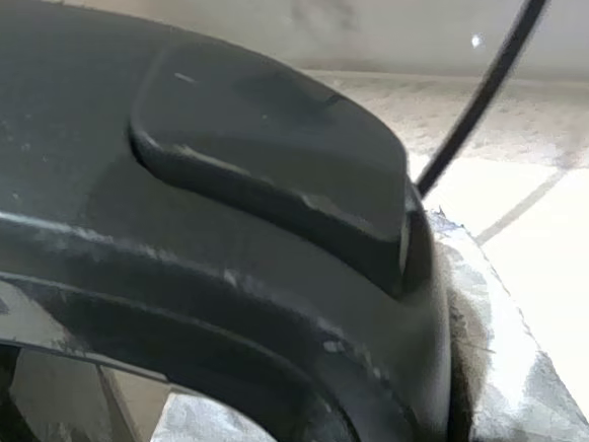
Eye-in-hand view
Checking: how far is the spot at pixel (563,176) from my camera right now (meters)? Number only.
0.362
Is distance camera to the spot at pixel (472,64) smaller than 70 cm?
Yep
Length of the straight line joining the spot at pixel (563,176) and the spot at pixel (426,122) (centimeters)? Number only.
8.9
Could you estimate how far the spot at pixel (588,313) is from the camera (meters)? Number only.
0.322
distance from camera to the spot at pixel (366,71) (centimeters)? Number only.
43.6
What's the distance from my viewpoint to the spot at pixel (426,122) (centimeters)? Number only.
40.9
